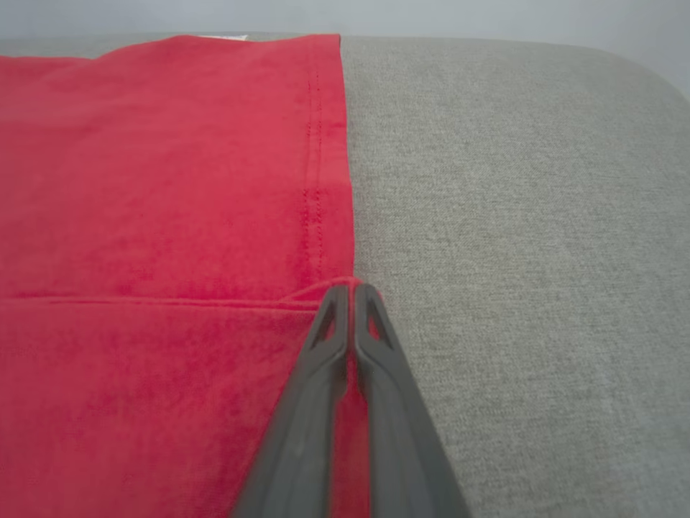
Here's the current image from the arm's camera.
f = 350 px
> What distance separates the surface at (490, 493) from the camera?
approx. 0.092 m
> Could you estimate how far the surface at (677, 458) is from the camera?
approx. 0.099 m
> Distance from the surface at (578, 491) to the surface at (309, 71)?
approx. 0.213 m
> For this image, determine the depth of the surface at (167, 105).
approx. 0.181 m
